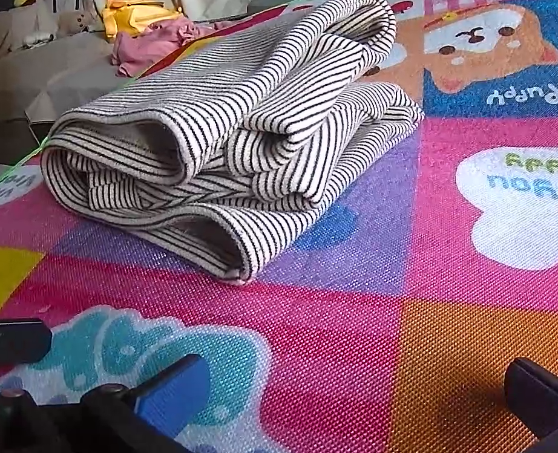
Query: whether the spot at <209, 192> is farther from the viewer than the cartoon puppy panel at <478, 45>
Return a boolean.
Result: False
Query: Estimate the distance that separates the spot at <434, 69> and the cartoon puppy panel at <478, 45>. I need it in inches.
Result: 2.2 inches
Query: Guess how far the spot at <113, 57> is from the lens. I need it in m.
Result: 0.981 metres
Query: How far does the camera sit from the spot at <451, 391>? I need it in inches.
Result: 5.4 inches
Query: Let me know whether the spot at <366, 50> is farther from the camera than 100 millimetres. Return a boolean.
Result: True
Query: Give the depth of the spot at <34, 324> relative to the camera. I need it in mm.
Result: 163 millimetres
